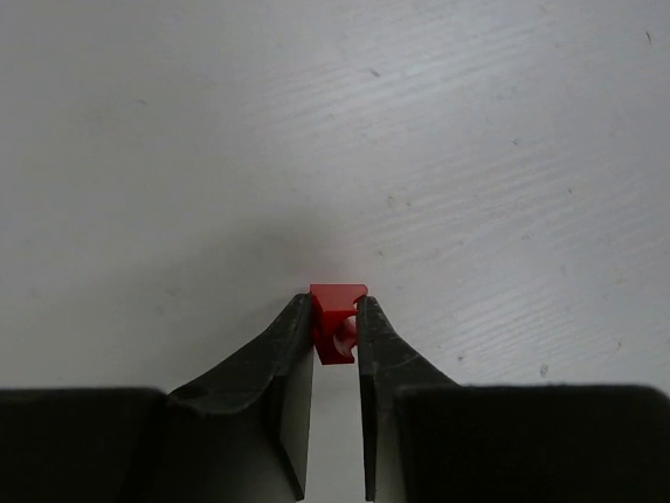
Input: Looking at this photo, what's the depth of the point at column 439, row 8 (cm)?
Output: 15.8 cm
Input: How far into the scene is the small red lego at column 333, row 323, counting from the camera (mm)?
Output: 136 mm
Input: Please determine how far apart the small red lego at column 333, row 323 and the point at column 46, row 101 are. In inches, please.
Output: 4.9 in
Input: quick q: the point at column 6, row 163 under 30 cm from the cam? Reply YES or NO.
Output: YES
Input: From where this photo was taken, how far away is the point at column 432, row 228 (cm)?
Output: 17.1 cm
